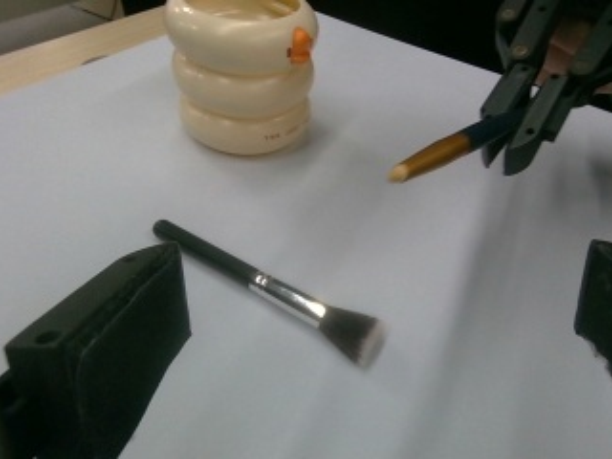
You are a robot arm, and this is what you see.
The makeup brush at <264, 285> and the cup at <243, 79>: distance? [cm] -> 13.7 cm
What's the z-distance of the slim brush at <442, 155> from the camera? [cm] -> 11.1 cm
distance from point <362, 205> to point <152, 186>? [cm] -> 14.5 cm
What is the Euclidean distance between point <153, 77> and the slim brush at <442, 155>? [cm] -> 35.1 cm
